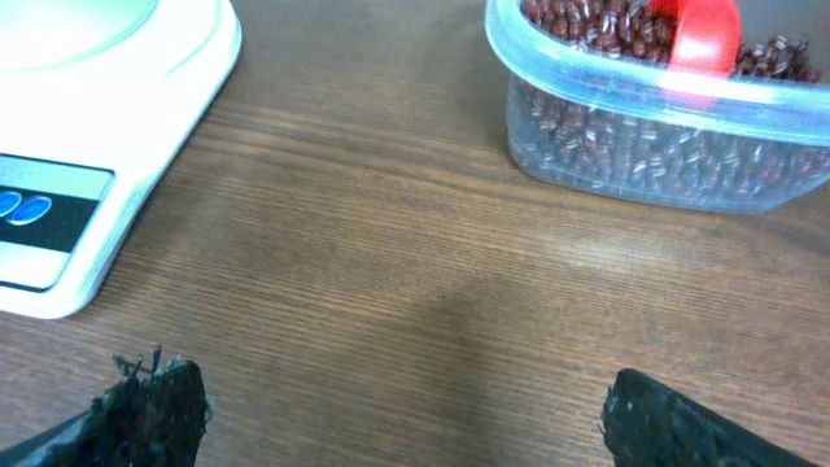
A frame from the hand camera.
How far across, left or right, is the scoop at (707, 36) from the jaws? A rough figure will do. right 0.11 m
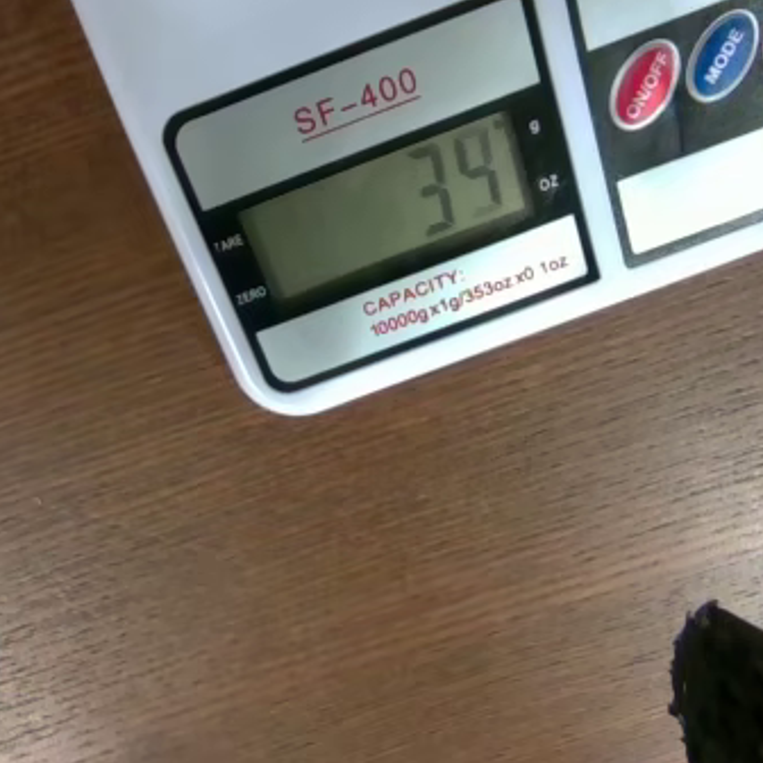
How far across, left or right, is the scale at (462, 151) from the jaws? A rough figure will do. right 0.02 m
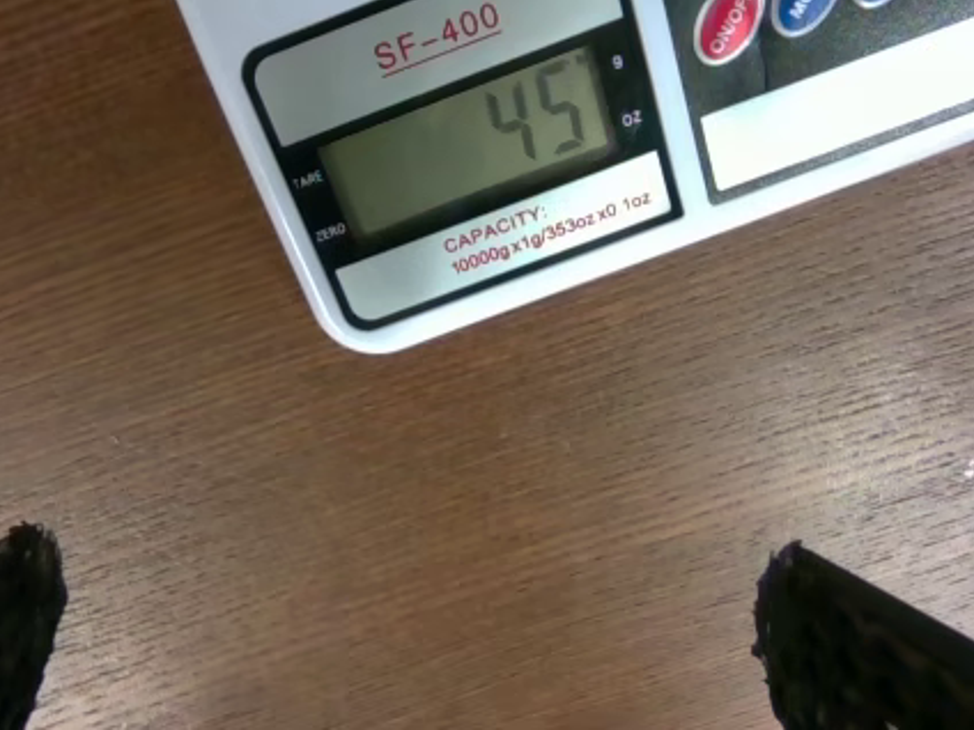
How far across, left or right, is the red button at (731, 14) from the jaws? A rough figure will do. right 0.06 m
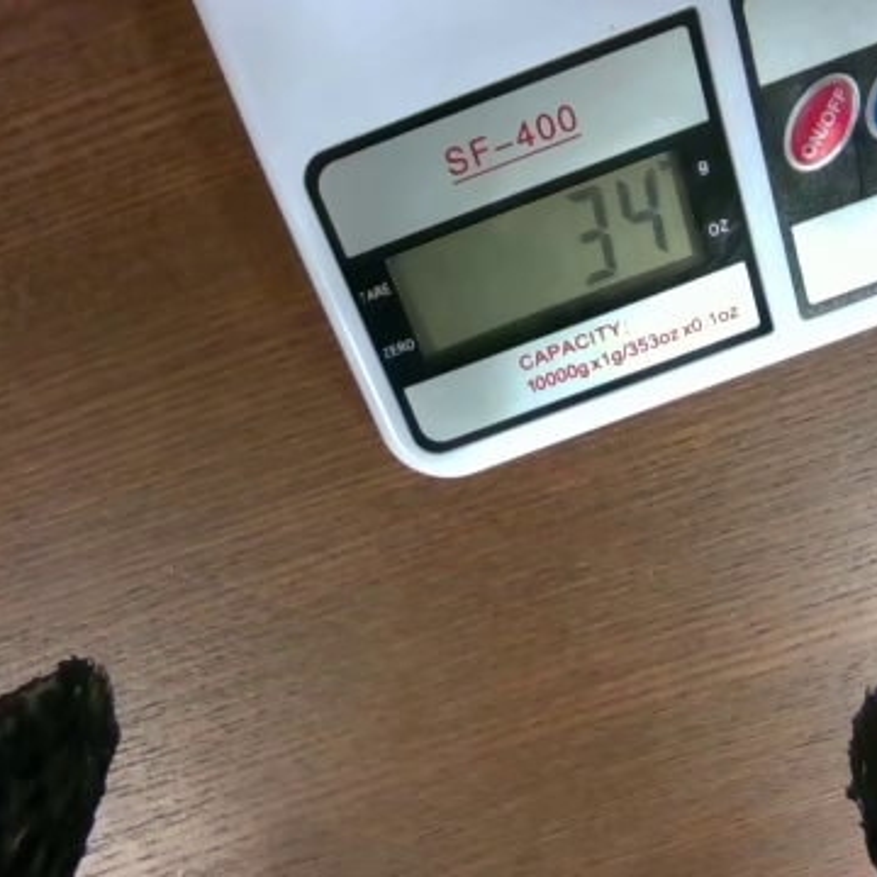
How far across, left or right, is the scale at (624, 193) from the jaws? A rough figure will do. right 0.02 m
